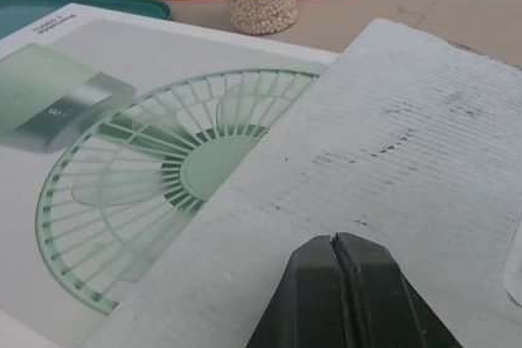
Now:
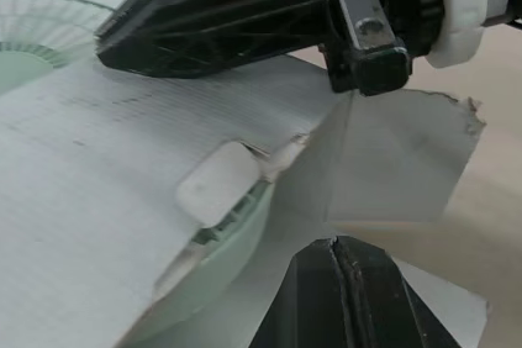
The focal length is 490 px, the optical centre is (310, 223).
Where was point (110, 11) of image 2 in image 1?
[307, 76]
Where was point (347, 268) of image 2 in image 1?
on the gripper
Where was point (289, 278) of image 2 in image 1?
on the gripper
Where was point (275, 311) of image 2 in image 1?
on the gripper
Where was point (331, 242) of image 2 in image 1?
on the gripper
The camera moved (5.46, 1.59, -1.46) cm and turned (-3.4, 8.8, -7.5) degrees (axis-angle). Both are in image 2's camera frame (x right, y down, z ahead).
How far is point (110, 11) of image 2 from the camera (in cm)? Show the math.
In image 1: (307, 76)
Lens distortion: small
Corrected for the turn = (307, 76) rotated by (3.4, -8.8, 7.5) degrees = (252, 38)
Shift in x = 252 − 110 = 142 px
Pixels from centre = 252 − 310 = -58 px
Depth = (focal length × move right − pixels from centre × move ahead) / shift = (490 × 5.46 − (-58) × (-1.46)) / 142 = (2675.4 − 84.68) / 142 = 2590.72 / 142 = 18.2 cm
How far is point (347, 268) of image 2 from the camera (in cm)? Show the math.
In image 1: it moves with the camera, so can't triangulate
Depth ≈ 7.8 cm
